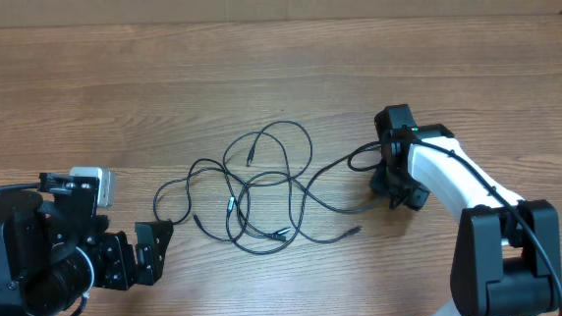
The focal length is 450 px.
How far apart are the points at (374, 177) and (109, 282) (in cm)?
53.7
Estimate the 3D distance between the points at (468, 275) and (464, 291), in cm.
2.5
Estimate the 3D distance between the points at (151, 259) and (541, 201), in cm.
41.5
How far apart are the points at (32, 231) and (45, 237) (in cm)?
1.8
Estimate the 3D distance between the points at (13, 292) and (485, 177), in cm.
51.0
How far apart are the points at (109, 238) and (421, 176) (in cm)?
41.8
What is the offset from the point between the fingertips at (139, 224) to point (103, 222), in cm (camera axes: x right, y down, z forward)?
-4.8, -0.1, 1.0
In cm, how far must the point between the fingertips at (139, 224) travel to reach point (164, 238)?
5.6
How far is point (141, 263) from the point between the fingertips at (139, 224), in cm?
9.7
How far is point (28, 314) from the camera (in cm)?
36.2
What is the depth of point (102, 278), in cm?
47.4
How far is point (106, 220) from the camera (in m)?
0.58
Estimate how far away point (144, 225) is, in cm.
47.0
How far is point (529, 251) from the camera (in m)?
0.50
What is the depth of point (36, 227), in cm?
37.4
